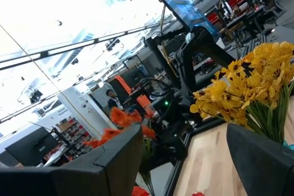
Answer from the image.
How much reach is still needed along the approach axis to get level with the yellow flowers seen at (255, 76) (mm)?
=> Along the gripper's pointing direction, the yellow flowers seen at (255, 76) lies ahead of the fingertips by 141 millimetres.
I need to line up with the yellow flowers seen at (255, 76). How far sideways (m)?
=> Taken left-right from the claw, the yellow flowers seen at (255, 76) is located 0.107 metres right.
